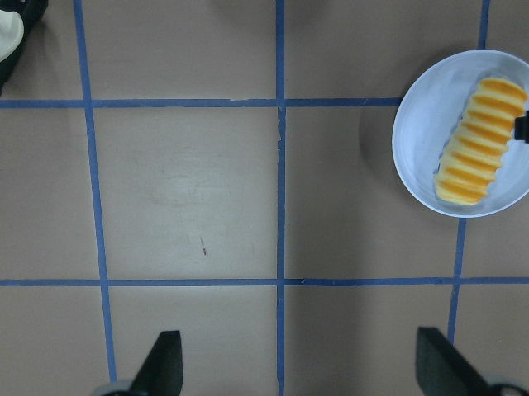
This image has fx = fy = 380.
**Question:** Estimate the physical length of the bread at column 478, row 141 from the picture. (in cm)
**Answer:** Probably 15.1 centimeters.

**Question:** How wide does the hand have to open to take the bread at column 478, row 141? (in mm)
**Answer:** The bread at column 478, row 141: about 62 millimeters.

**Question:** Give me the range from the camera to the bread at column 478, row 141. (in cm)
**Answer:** The depth is 44.2 centimeters.

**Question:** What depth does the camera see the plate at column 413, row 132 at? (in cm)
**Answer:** About 47.8 centimeters.

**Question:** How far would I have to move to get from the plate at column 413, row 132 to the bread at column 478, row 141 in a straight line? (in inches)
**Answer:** Looks like 2.9 inches.

